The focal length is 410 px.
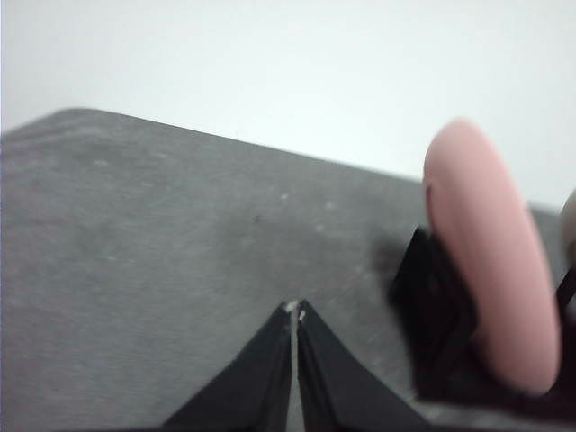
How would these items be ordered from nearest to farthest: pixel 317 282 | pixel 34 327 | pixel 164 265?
pixel 34 327
pixel 164 265
pixel 317 282

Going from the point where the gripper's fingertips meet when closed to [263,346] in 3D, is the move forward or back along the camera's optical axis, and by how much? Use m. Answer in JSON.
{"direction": "back", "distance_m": 0.029}

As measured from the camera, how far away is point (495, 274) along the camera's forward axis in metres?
0.234

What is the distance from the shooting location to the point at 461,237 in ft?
0.865

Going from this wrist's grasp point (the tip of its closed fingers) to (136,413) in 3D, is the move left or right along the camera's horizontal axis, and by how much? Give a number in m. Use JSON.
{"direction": "left", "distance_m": 0.093}

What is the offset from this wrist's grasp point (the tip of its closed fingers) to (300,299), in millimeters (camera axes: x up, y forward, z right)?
(-45, 246, 4)

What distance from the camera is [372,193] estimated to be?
65.3 centimetres

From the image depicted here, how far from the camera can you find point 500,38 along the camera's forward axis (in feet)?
2.109

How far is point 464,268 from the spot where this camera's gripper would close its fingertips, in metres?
0.185

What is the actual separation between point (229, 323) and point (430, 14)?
56.5cm

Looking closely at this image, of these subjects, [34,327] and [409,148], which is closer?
[34,327]

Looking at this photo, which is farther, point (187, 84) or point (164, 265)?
point (187, 84)

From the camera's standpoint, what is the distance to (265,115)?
2.342 ft

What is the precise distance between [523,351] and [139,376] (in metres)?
0.233

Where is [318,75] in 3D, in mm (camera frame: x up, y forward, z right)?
(235, 680, 39)

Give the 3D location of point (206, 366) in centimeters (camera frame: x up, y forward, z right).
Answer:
(-10.3, 28.0, -6.0)

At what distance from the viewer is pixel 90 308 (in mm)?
302

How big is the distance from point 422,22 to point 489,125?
21.1 centimetres

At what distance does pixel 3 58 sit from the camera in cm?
68.3

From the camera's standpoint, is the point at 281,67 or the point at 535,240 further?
the point at 281,67

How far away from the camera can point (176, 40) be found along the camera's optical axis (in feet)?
2.178

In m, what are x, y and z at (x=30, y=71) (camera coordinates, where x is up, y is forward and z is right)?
(0.245, 0.692, -0.447)

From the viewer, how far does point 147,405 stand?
24.5 centimetres

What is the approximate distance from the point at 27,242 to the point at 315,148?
1.613 feet

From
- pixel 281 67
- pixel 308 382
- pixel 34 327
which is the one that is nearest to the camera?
pixel 308 382

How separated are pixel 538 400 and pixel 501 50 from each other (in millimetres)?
550

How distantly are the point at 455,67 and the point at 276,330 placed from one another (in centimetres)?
67.9
